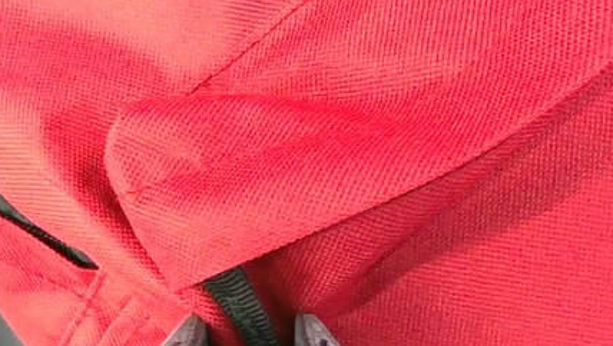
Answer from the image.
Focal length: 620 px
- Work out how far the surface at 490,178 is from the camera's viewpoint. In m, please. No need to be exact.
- As far as I can tell, the surface at 490,178 is 0.15 metres from the camera.
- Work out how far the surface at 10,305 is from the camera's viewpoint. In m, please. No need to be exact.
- As far as I can tell, the surface at 10,305 is 0.17 metres from the camera.
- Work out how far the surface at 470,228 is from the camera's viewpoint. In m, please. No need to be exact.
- As far as I can tell, the surface at 470,228 is 0.15 metres from the camera.
